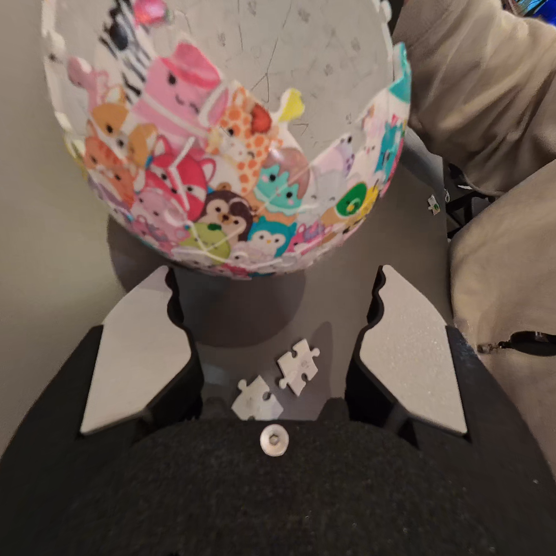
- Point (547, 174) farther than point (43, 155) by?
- My estimate is 0.135 metres.
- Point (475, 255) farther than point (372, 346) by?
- My estimate is 0.218 metres.
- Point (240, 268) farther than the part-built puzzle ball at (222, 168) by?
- My estimate is 0.029 metres.
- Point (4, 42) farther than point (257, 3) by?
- My estimate is 0.032 metres.
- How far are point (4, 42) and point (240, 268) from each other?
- Roughly 0.188 metres in a straight line.
